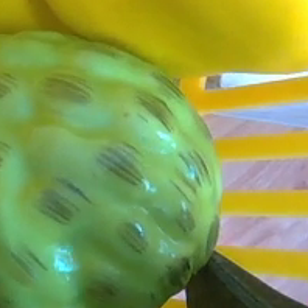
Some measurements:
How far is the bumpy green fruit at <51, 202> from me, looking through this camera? Roughly 104 mm.
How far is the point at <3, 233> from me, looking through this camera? Roughly 102 mm.
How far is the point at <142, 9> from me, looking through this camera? Roughly 114 mm.
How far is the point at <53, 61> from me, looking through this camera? Roughly 114 mm.
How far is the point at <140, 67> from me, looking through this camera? Roughly 120 mm.
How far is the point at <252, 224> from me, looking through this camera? Roughly 317 mm.
